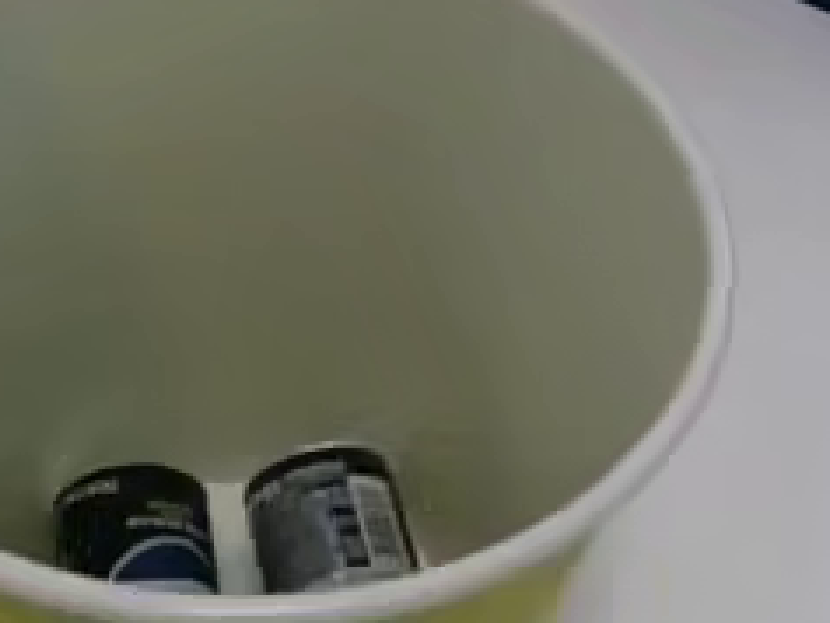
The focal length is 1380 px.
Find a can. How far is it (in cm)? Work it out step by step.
Pixel: (309, 519)
Opposite edges: (252, 537), (398, 501)
Apparent size = sqrt((398 - 252)^2 + (537 - 501)^2) = 150 px
Physical size: about 5.0 cm
Depth = focal length * physical size / apparent size = 1380 * 5.0 / 150 = 46.0 cm
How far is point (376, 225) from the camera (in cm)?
41.9
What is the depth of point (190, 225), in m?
0.42
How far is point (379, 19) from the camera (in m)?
0.37
